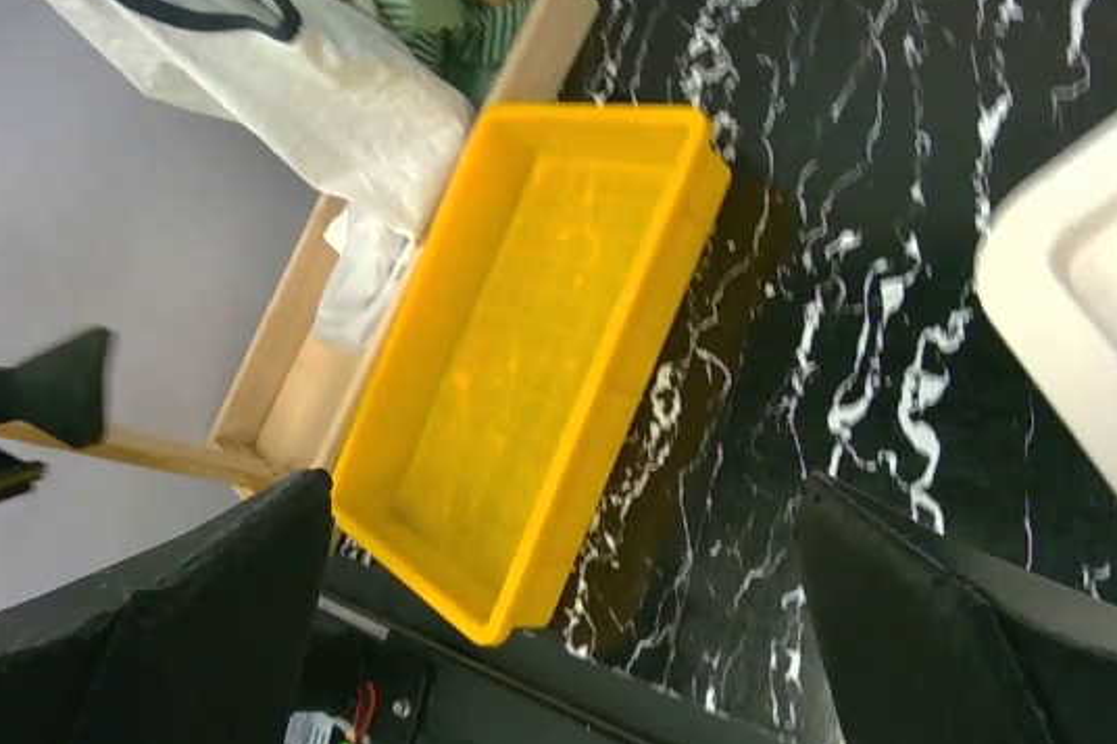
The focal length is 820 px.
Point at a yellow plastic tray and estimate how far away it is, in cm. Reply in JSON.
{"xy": [578, 215], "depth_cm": 66.3}
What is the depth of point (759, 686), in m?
0.453
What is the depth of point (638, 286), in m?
0.515
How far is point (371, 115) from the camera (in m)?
0.674
